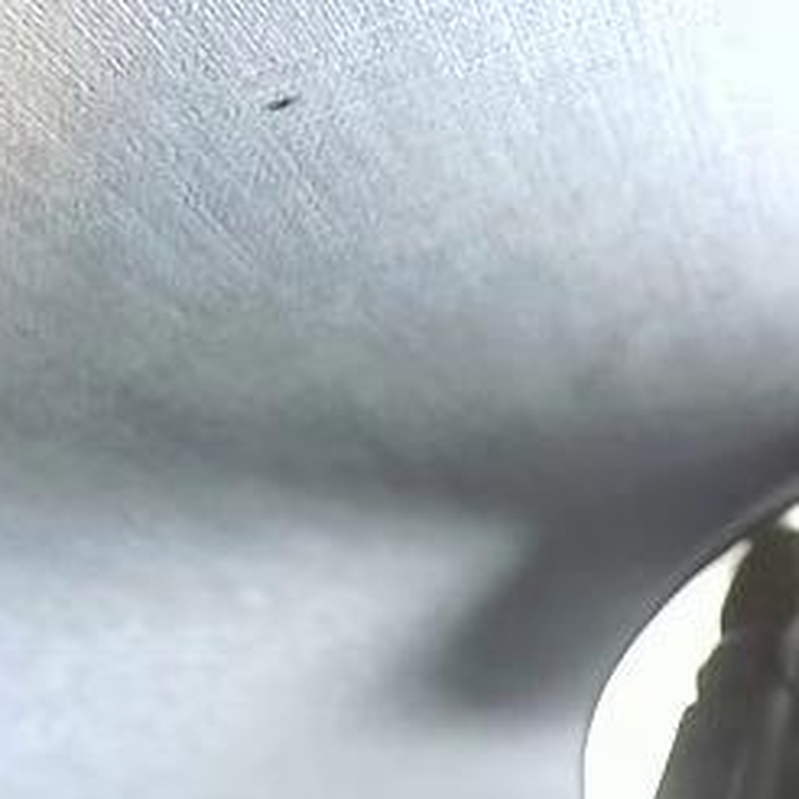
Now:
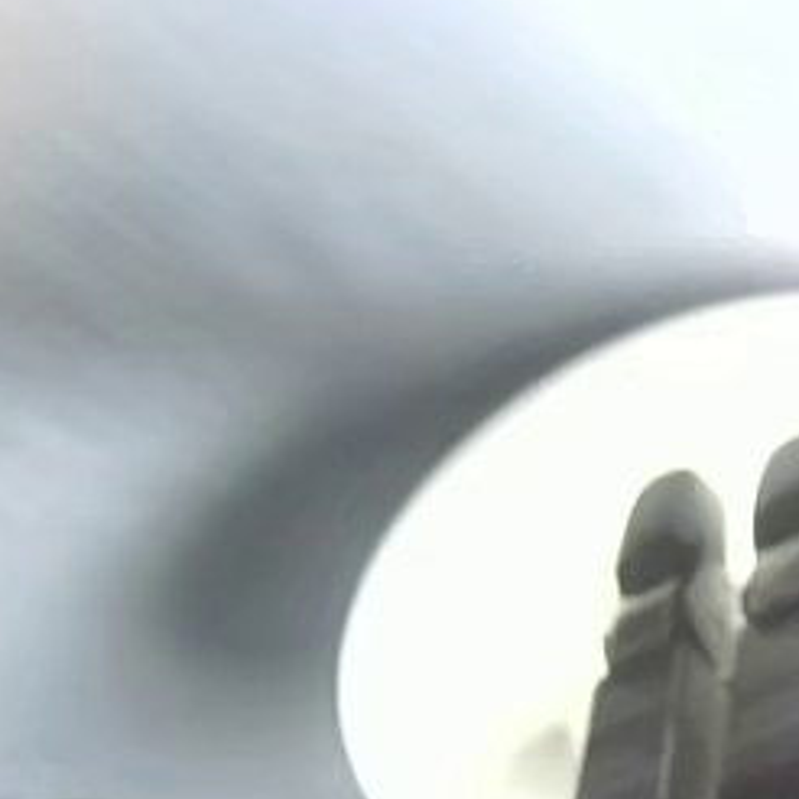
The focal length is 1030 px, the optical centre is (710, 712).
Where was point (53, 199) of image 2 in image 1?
[389, 342]
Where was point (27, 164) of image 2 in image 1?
[376, 311]
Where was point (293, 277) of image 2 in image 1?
[585, 410]
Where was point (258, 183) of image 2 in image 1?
[583, 329]
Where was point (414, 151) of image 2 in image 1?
[737, 300]
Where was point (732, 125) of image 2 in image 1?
out of view
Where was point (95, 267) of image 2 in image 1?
[406, 402]
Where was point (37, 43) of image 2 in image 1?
[422, 207]
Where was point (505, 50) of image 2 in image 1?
out of view
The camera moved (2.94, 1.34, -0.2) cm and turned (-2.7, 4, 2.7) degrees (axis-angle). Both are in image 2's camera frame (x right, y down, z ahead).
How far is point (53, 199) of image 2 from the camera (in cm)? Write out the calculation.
Same point in image 1: (389, 342)
Lens distortion: too large to triangulate
Estimated depth ≈ 11.8 cm
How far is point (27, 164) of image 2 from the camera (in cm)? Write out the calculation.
Same point in image 1: (376, 311)
Lens distortion: too large to triangulate
Estimated depth ≈ 11.2 cm
